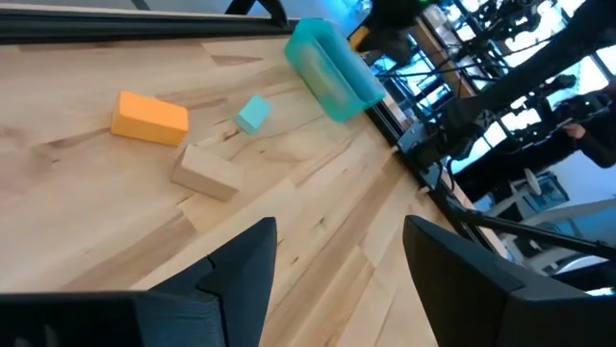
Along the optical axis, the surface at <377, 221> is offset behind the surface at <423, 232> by 0.406 m.
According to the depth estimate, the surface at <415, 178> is 0.666 m from the camera.
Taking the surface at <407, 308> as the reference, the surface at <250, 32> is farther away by 0.076 m.
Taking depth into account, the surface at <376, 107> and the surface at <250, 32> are 0.302 m apart.
